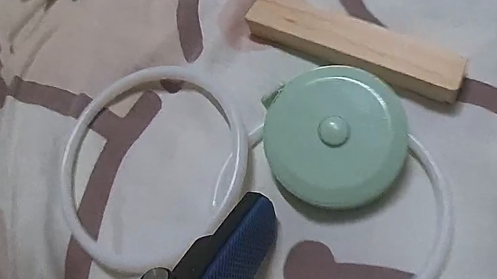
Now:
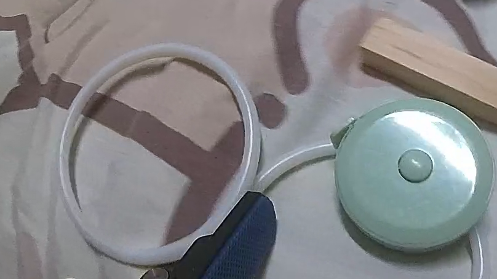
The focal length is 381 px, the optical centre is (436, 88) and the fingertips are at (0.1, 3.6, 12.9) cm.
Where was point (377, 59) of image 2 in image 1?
[259, 27]
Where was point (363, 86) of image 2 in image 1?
[250, 51]
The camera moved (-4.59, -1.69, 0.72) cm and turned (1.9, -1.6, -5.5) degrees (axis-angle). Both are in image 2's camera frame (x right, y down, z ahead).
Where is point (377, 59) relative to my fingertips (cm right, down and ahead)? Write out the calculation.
Match in image 1: (259, 27)
Lens distortion: too large to triangulate
Depth by eye ≈ 14.4 cm
Right of the camera = (x − centre x) × depth / focal length = (377 − 436) × 14.4 / 381 = -2.2 cm
Down from the camera = (y − centre y) × depth / focal length = (59 − 88) × 14.4 / 381 = -1.1 cm
Offset = (right, down, depth) − fingertips = (-2.2, -1.1, 14.4) − (0.1, 3.6, 12.9) = (-2.3, -4.7, 1.5) cm
If I closed now, would that point be between the fingertips? no
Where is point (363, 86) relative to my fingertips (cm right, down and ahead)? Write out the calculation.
Match in image 1: (250, 51)
Lens distortion: too large to triangulate
Depth by eye ≈ 14.0 cm
Right of the camera = (x − centre x) × depth / focal length = (363 − 436) × 14.0 / 381 = -2.7 cm
Down from the camera = (y − centre y) × depth / focal length = (86 − 88) × 14.0 / 381 = -0.1 cm
Offset = (right, down, depth) − fingertips = (-2.7, -0.1, 14.0) − (0.1, 3.6, 12.9) = (-2.8, -3.7, 1.1) cm
If I closed now, would that point be between the fingertips? no
